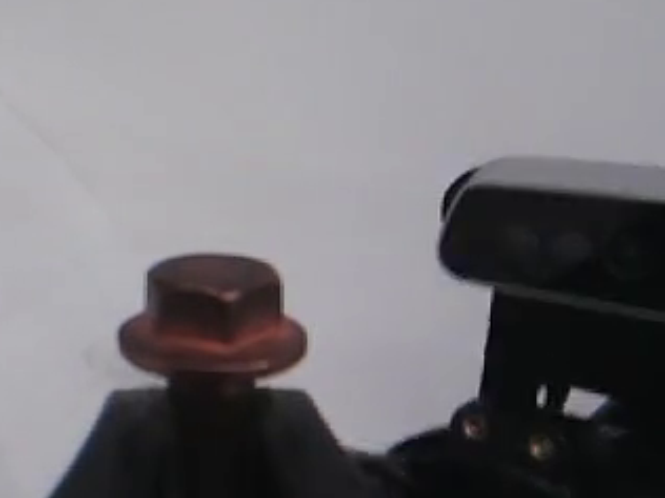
[request] Give me the range from the camera to the bolt @ <211, 326>. Use inches.
[reply] 4.2 inches
[request] camera to pixel <91, 249> distance pls
Use inches.
[reply] 28.6 inches
[request] what is distance of pixel <150, 215> to the camera
Use inches.
[reply] 29.5 inches
[request] Estimate the extra distance from the camera to pixel <472, 5> compared with pixel <565, 236>. Use inches.
[reply] 18.1 inches
[request] What depth would a depth sensor at the camera report for pixel <409, 244> in inches?
[reply] 27.6 inches
[request] Judging from the image, how far is the bolt @ <211, 326> from pixel <320, 230> in inches?
[reply] 23.9 inches
[request] Estimate the camera's range to pixel <320, 127>. Use inches.
[reply] 27.5 inches
[request] Compute the depth of pixel <320, 230> in camera coordinates. Use inches.
[reply] 28.1 inches
